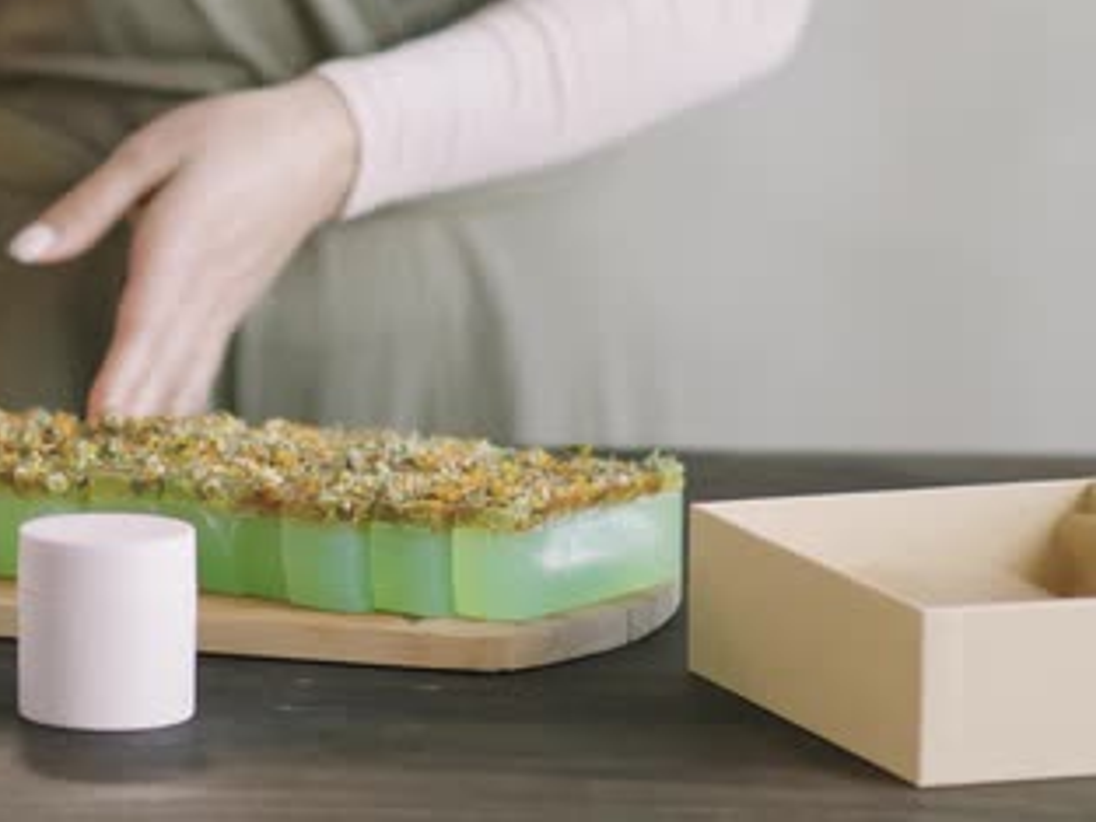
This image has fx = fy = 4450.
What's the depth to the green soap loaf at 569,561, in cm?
185.8 centimeters
